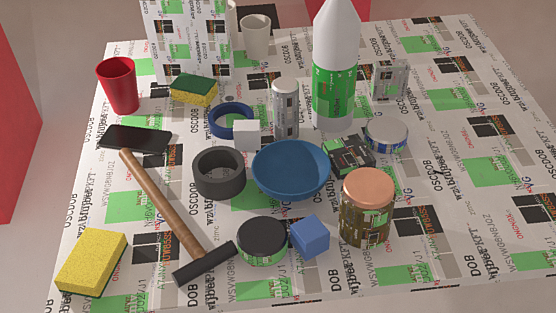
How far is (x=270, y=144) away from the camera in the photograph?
1020mm

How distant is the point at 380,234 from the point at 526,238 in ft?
0.83

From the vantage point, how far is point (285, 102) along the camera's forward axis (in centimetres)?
101.9

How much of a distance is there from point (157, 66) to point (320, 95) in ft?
1.31

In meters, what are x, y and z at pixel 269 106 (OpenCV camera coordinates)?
(-0.019, -0.109, 1.183)

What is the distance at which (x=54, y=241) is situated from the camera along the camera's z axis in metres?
2.11

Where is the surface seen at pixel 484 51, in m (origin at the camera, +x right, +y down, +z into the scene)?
(0.507, -0.257, 1.317)

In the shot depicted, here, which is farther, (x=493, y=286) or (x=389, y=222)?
(x=493, y=286)

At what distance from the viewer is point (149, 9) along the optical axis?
1120 mm

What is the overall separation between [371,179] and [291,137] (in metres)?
0.27

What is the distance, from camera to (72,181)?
234.1cm

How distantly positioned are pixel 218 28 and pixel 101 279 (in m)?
0.57

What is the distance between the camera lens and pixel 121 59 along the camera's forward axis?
3.786ft

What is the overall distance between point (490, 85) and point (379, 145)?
14.09 inches

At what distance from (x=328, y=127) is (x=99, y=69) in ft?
1.63

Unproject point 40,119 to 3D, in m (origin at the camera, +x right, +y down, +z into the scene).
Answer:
(-1.152, -0.181, 2.603)

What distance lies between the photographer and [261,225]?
898 millimetres

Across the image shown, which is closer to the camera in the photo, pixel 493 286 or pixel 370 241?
pixel 370 241

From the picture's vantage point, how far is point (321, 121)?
1.10 meters

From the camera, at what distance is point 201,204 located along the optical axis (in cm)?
98.3
